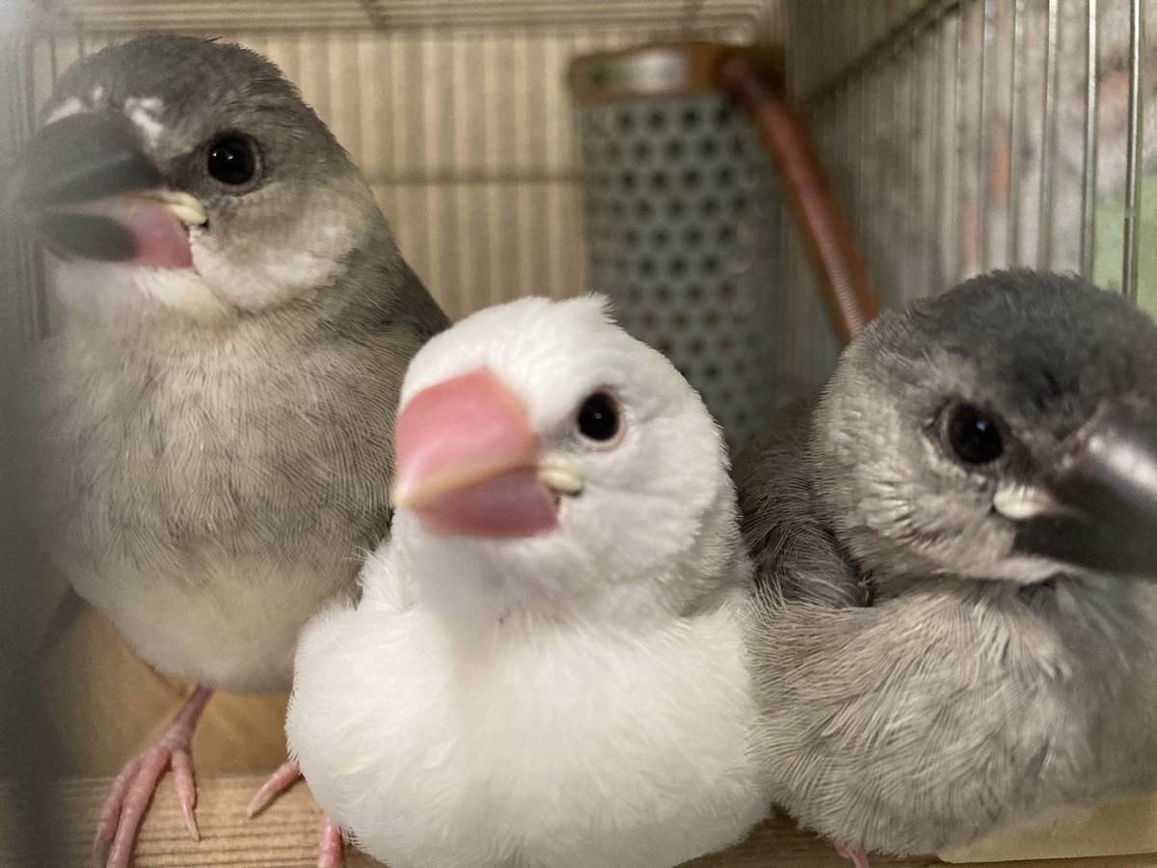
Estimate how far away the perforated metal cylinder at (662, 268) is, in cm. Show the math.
Edge pixels: (724, 44), (729, 441)
Physical size ≈ 9.7 cm
Size in pixels = √((729 - 724)² + (441 - 44)²) = 397 px
Focal length ≈ 930 px
Depth = focal length · physical size / size in pixels = 930 · 9.7 / 397 = 22.7 cm
